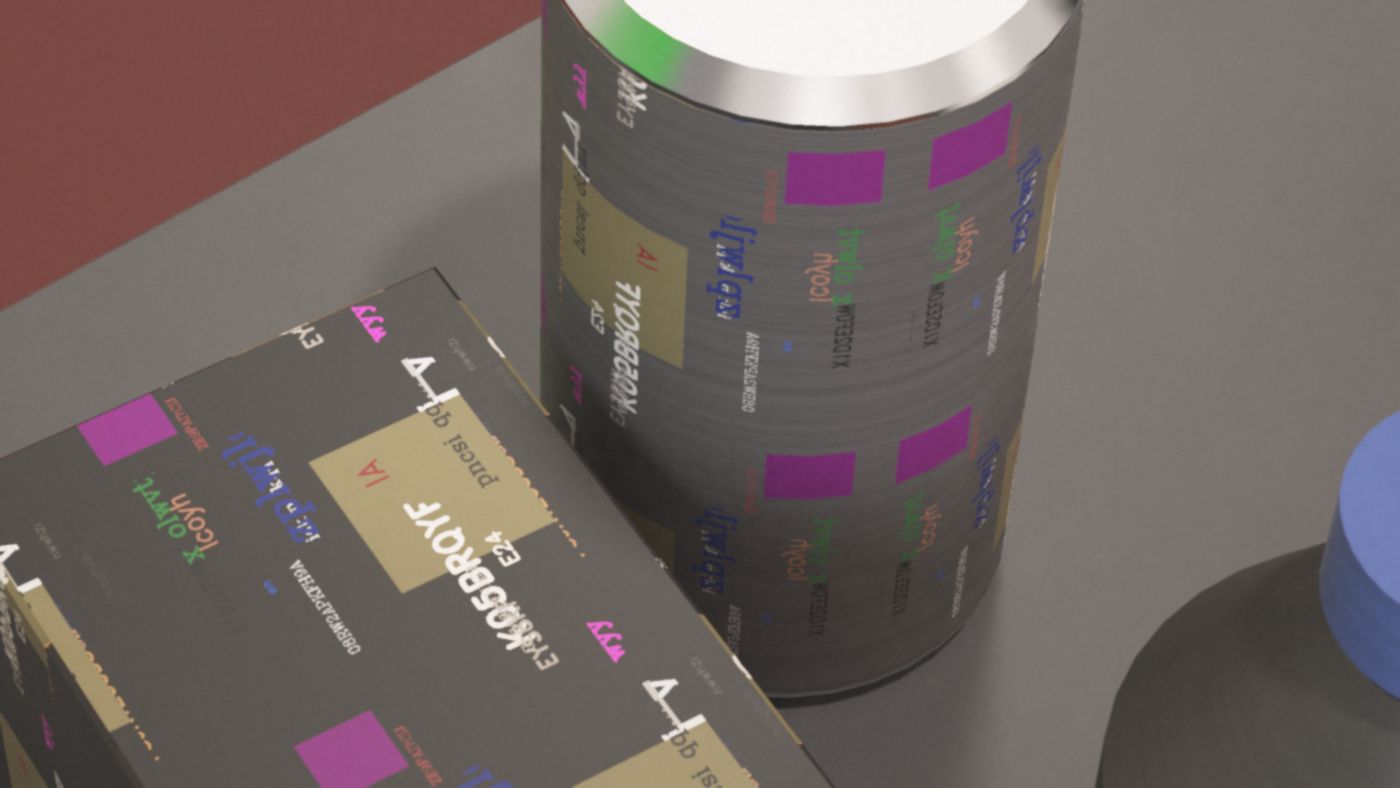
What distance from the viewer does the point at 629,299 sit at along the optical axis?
501 mm

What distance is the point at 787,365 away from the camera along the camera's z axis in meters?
0.499

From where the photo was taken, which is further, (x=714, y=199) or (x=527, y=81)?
(x=527, y=81)

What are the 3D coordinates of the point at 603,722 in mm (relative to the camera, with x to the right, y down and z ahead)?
(-11, 37, 462)

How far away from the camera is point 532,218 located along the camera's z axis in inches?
24.13

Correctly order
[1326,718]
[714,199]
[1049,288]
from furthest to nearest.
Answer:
[1049,288], [714,199], [1326,718]

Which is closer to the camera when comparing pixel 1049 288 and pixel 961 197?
pixel 961 197

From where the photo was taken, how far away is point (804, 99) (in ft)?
1.526

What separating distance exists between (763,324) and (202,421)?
2.71 inches

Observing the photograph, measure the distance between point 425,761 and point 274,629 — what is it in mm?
26

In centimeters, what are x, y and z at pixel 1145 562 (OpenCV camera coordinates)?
(6.3, 2.4, 57.5)

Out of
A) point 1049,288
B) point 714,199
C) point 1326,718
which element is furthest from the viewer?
point 1049,288

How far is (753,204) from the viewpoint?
1.565ft

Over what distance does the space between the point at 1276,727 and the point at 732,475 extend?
0.129 m

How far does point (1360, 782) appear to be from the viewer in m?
0.395

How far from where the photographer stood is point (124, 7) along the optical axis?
59.96 inches

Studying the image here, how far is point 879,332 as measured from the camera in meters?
0.496

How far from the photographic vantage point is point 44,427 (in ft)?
1.917

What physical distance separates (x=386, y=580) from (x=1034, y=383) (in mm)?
151

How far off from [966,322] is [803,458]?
28mm

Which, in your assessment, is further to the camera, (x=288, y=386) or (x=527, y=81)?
(x=527, y=81)

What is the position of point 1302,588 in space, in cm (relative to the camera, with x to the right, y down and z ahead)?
(6.0, 2.0, 40.7)

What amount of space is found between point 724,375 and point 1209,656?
104 millimetres
